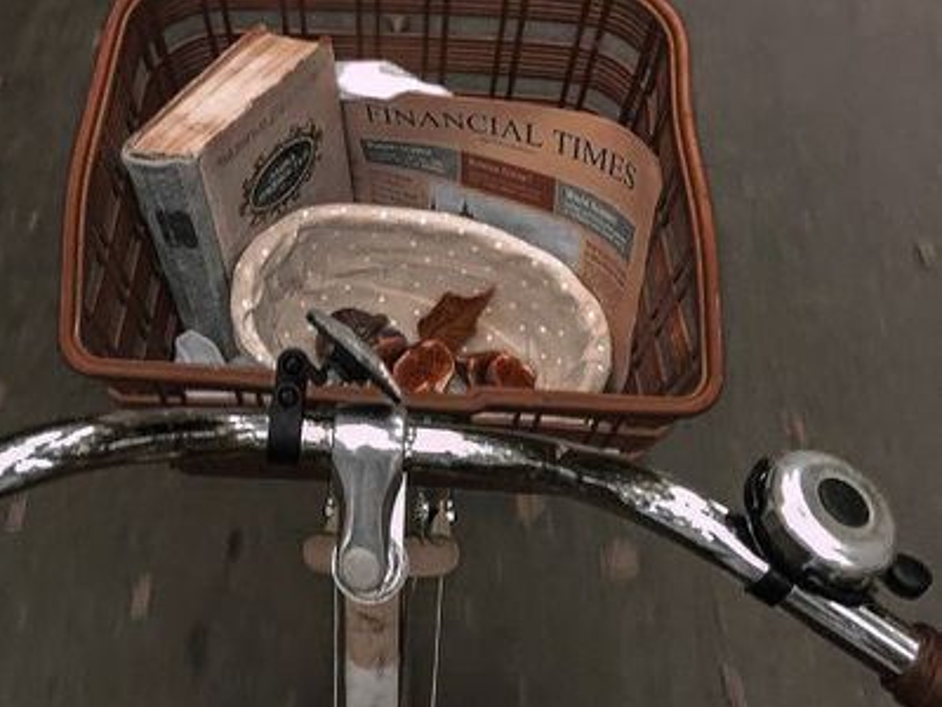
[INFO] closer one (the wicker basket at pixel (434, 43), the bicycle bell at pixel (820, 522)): the bicycle bell
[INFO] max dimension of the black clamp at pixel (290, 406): 2 in
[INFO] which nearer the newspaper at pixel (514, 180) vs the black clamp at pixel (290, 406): the black clamp
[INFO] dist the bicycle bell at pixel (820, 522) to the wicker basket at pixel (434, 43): 17 in
